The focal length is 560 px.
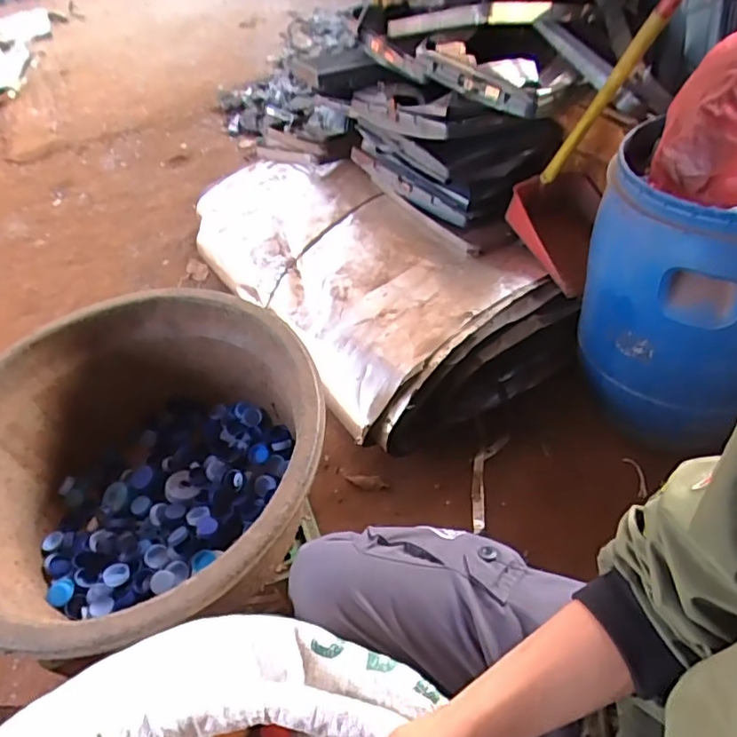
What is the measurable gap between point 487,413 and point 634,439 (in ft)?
0.99

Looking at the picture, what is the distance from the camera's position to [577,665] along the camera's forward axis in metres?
0.39

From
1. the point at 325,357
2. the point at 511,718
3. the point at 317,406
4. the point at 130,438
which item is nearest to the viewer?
the point at 511,718

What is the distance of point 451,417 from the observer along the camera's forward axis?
1222 mm

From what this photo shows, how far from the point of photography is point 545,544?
1.09 metres

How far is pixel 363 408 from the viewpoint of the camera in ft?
3.80

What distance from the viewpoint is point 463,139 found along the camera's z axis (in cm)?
119.0

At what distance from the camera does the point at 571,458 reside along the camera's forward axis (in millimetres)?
1165

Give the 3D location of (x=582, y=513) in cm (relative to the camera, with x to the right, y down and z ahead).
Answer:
(42.2, 28.7, 111.0)

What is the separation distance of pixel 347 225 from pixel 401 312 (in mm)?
343

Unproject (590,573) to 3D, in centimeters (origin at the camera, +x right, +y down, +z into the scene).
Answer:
(41.8, 38.7, 106.0)

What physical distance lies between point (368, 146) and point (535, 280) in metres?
0.56

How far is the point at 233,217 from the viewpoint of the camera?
1617 mm

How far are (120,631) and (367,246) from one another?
0.99m

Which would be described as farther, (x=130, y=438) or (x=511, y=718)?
(x=130, y=438)

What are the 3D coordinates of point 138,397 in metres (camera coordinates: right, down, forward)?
(-0.396, 0.050, 0.967)

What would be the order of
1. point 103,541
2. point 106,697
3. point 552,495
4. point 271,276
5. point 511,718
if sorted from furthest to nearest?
point 271,276
point 552,495
point 103,541
point 106,697
point 511,718

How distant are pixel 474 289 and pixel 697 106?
488mm

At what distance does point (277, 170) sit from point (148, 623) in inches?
54.52

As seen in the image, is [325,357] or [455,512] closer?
[455,512]

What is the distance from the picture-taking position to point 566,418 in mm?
1210

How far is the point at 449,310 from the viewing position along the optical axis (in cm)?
115.1

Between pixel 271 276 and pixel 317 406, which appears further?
pixel 271 276
